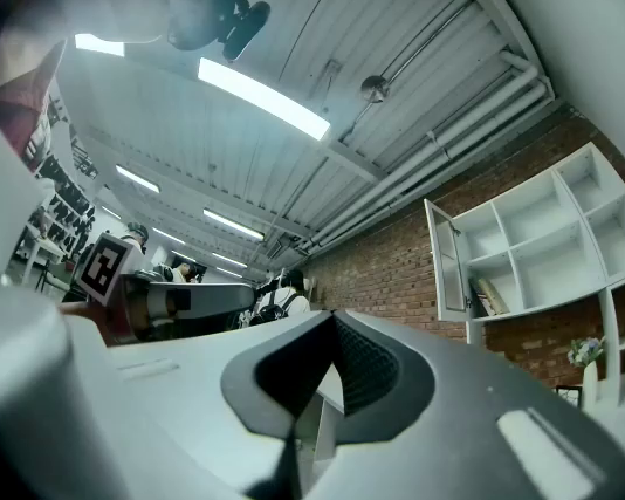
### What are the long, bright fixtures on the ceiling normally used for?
They are normally used to illuminate the room.

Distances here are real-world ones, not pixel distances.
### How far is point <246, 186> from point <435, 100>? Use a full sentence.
As the crow flies, point <246, 186> to point <435, 100> is 108.1 inches.

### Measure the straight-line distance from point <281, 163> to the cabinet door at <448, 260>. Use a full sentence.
As the crow flies, point <281, 163> to the cabinet door at <448, 260> is 82.5 inches.

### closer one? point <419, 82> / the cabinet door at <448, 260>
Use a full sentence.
Between point <419, 82> and the cabinet door at <448, 260>, the one closer to the camera is the cabinet door at <448, 260>.

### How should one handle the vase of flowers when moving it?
Hold it upright and grip it gently.

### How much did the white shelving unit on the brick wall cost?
The photo does not show the price of the shelving unit, so its cost cannot be determined.

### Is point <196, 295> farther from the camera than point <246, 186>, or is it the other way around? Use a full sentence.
Of point <196, 295> and point <246, 186>, the more distant from the viewpoint is point <246, 186>.

